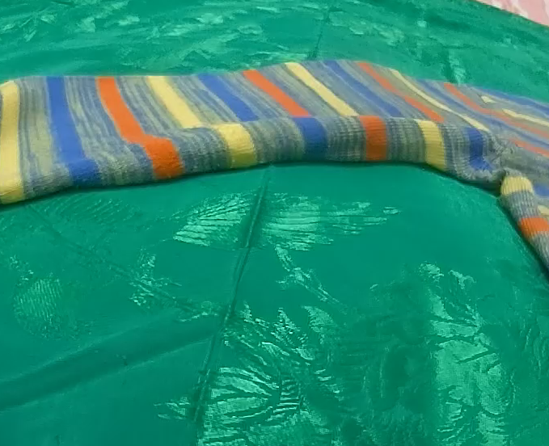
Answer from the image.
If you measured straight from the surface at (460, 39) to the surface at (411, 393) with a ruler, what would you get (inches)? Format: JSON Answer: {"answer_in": 18.9}
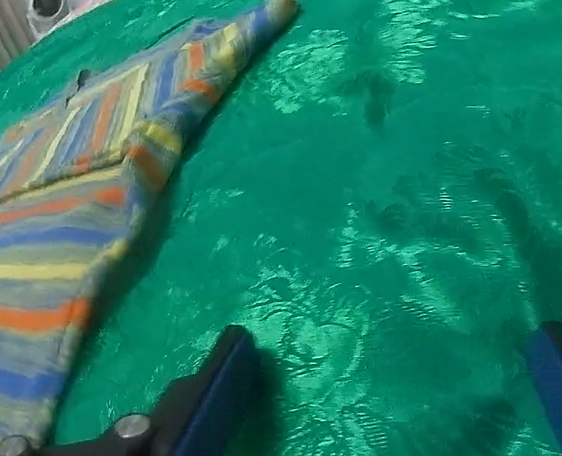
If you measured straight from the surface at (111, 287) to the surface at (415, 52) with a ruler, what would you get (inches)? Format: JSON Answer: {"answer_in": 6.9}
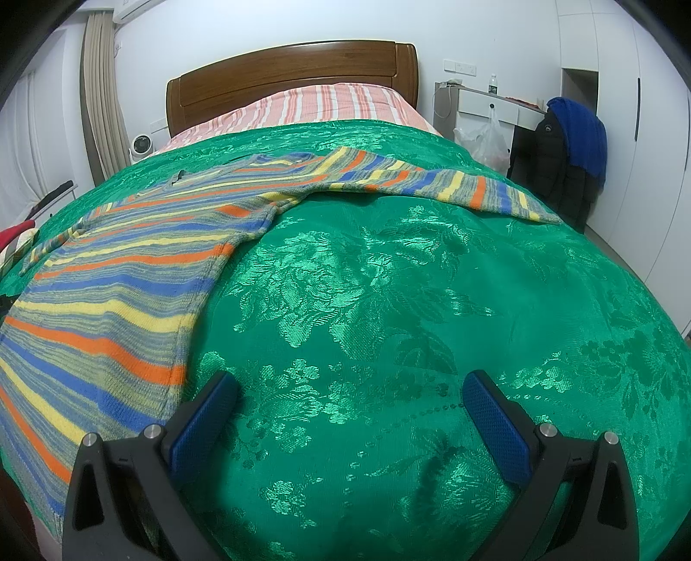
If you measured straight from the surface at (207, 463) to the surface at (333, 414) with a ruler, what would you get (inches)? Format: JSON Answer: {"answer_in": 2.1}
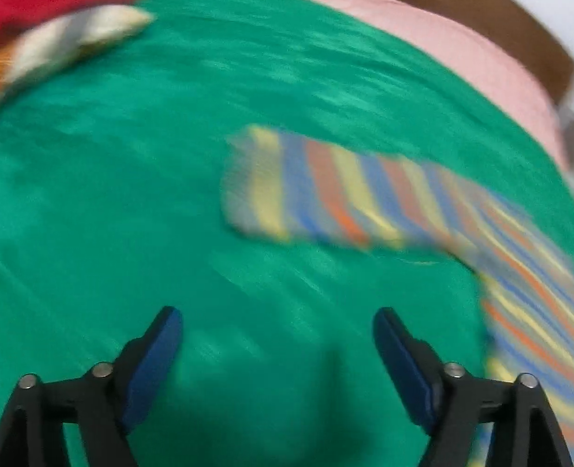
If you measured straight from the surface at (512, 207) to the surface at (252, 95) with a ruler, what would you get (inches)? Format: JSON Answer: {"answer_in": 15.5}
